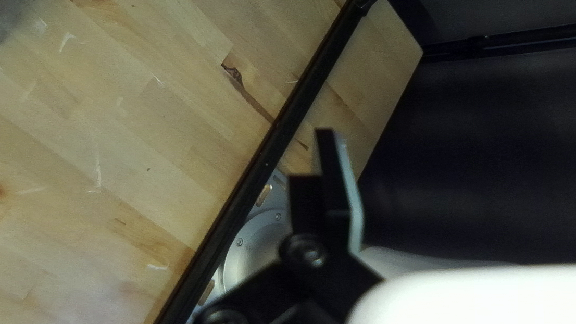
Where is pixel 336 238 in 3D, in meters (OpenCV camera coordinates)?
(0.010, 0.015, 0.109)

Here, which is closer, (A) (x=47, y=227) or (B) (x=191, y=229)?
(A) (x=47, y=227)

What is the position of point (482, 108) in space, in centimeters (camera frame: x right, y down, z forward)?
(30.8, -8.6, 87.4)

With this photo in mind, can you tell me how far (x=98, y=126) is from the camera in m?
0.48

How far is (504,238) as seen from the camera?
2.560 feet

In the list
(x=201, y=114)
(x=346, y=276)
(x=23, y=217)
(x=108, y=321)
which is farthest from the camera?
(x=201, y=114)

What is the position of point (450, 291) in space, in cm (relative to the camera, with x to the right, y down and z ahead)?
(2.3, 1.8, 7.8)

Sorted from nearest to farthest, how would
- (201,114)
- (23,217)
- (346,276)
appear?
(346,276)
(23,217)
(201,114)

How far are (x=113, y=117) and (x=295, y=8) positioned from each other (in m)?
0.25

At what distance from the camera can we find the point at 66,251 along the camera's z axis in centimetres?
47.0

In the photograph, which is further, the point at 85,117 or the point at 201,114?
the point at 201,114

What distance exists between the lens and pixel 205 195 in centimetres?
55.7

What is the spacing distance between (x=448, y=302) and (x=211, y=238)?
496mm

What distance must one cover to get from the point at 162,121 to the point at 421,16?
58.0cm

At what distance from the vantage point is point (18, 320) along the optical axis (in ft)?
1.47

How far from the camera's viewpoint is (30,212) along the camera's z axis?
44.8cm

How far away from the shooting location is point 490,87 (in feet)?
2.87

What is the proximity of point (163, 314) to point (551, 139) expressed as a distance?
0.58 meters

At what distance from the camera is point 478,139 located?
862 mm

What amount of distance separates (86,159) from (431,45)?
0.70m

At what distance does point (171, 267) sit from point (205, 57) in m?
0.21

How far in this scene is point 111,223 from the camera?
19.47 inches

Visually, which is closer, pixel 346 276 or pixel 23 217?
pixel 346 276
